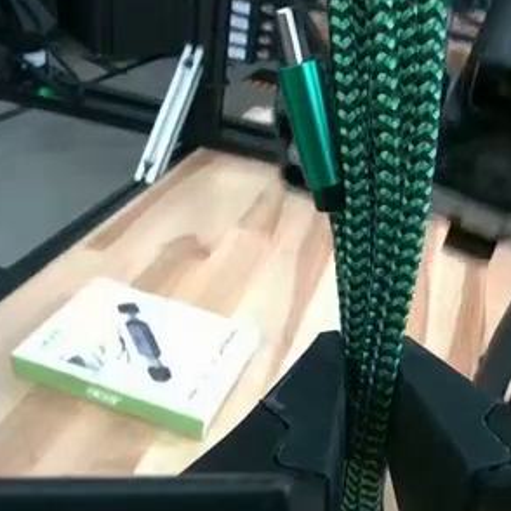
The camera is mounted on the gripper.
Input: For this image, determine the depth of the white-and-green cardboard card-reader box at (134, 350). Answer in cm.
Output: Approx. 32.4 centimeters.
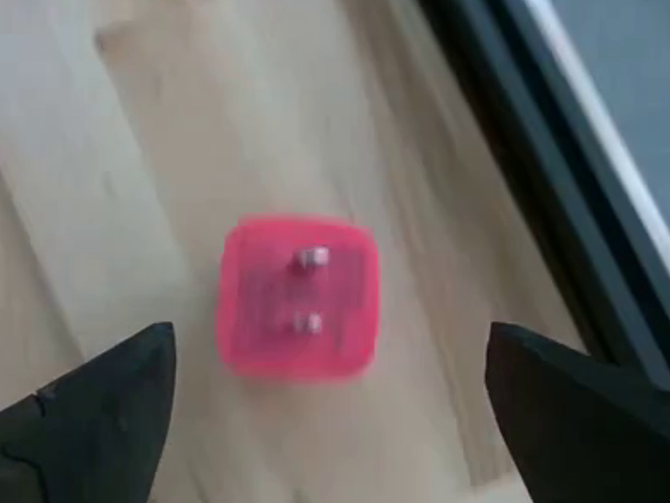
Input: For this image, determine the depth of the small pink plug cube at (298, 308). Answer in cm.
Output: Approx. 11.6 centimeters.
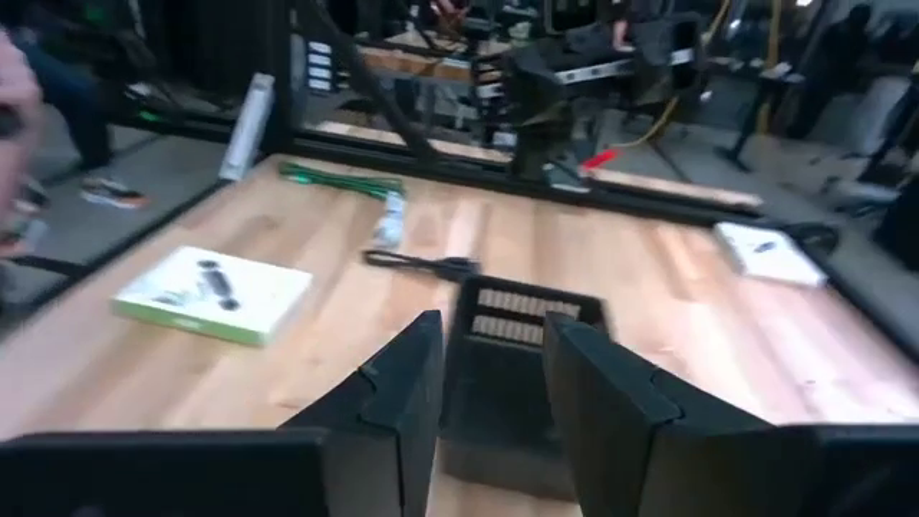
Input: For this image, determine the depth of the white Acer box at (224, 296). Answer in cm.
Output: Approx. 35.7 centimeters.
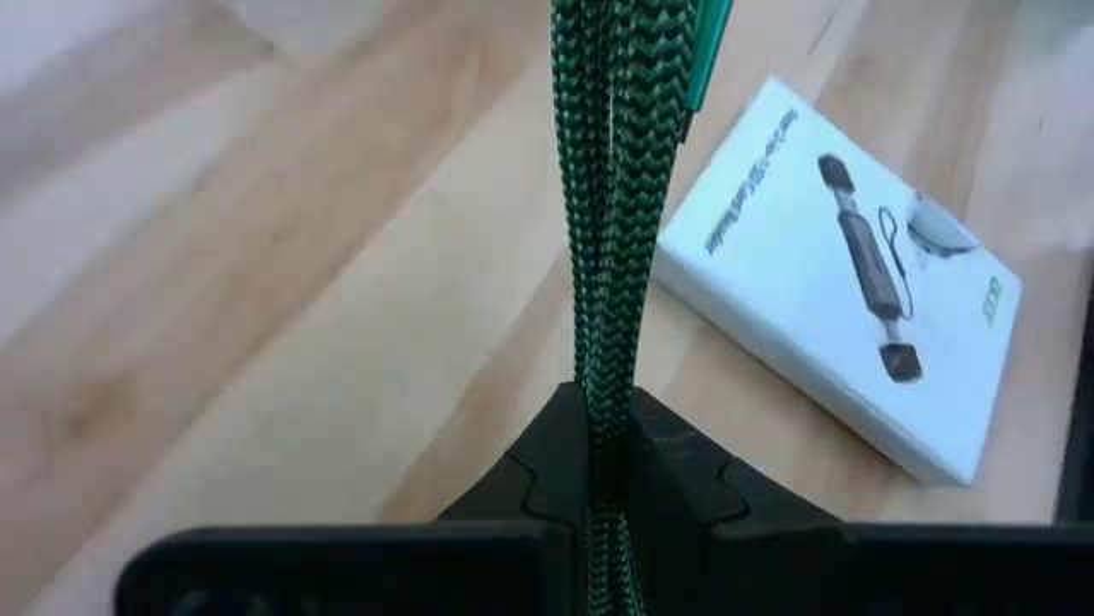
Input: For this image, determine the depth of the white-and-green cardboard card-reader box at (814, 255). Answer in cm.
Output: Approx. 16.7 centimeters.
